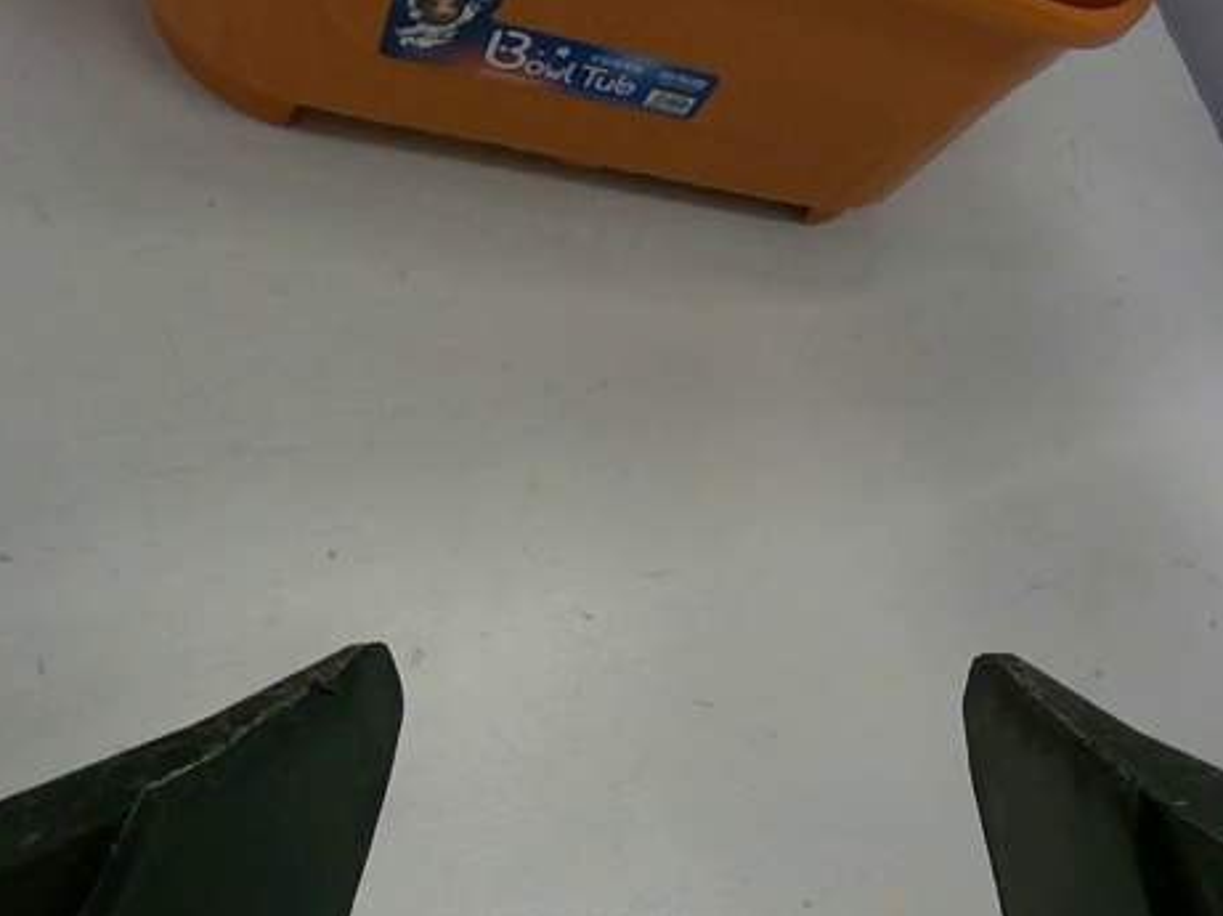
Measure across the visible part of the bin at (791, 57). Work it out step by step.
True span ≈ 31.9 cm
Edges: (184, 65), (1046, 65)
Span in pixels = 1046 - 184 = 862 px
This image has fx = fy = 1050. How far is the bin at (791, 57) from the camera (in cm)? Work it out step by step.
Distance = focal length × true span / span in pixels = 1050 × 31.9 / 862 = 38.9 cm
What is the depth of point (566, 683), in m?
0.381
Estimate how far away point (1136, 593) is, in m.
0.539
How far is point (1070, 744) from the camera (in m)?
0.107
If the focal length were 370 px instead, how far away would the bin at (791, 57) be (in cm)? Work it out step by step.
Distance = focal length × true span / span in pixels = 370 × 31.9 / 862 = 13.7 cm
